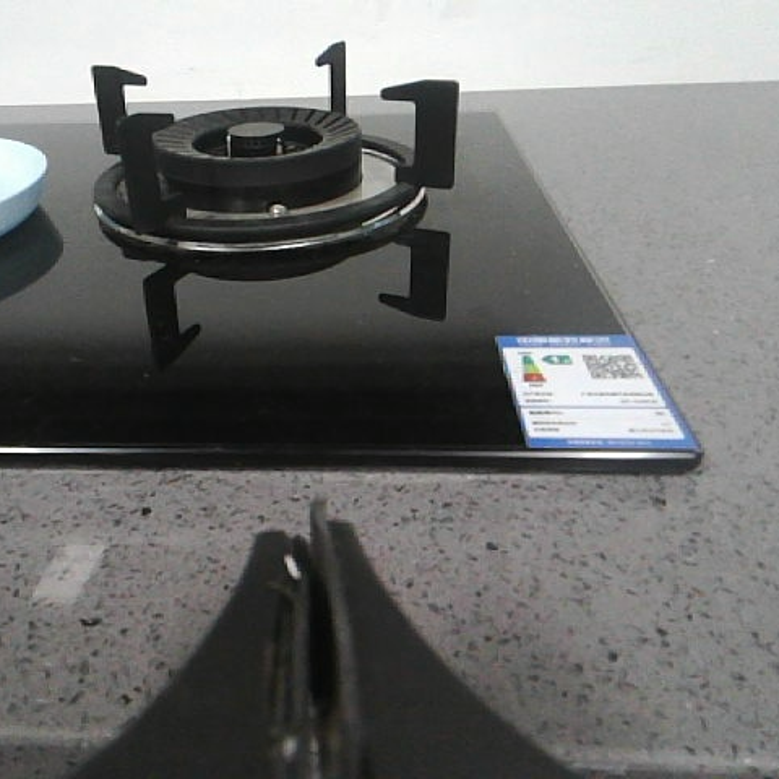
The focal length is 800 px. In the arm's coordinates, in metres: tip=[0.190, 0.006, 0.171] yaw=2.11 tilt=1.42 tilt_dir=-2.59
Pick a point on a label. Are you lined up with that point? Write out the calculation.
Label: at (593, 391)
Spot straight below the gripper: below the picture
Offset right in the picture ≈ 0.086 m
Offset up in the picture ≈ 0.129 m
Picture right, in the arm's axes = (cos(yaw), sin(yaw)) = (cos(2.11), sin(2.11)) = (-0.513, 0.858)
Picture up, in the arm's axes = (-sin(yaw), cos(yaw)) = (-0.858, -0.513)
Move = offset right × picture right + offset up × picture up = 0.086 × (-0.513, 0.858) + 0.129 × (-0.858, -0.513) = (-0.155, 0.008) m
Target = tip + move = (0.190, 0.006) + (-0.155, 0.008) = (0.035, 0.014) m
Distance to move = √((-0.155)² + 0.008²) = 0.155 m
Lined up (within 0.02 m)? 0.155 ≥ 0.02, so no
